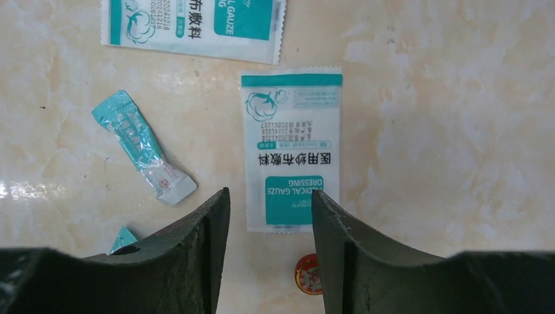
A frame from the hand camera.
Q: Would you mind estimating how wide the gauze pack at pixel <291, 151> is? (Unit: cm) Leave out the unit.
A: 5.7
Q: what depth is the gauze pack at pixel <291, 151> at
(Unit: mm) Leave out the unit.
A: 173
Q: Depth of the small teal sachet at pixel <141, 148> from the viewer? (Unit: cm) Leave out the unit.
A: 16.8
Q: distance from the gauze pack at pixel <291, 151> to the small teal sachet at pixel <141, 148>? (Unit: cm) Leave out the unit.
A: 9.0
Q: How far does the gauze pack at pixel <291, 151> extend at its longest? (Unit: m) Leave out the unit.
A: 0.100
